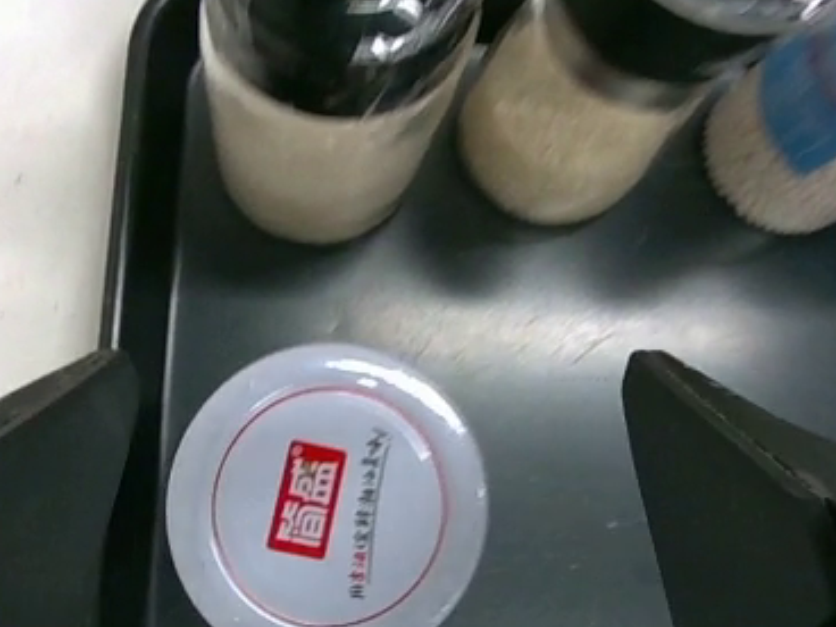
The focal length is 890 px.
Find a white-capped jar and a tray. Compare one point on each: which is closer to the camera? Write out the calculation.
White-capped jar: at (325, 507), depth ≈ 16.9 cm
Tray: at (603, 400), depth ≈ 28.1 cm
Comparison: 16.9 < 28.1
Answer: white-capped jar
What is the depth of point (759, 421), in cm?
10.7
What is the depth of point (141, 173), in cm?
25.8
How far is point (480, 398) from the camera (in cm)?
27.5
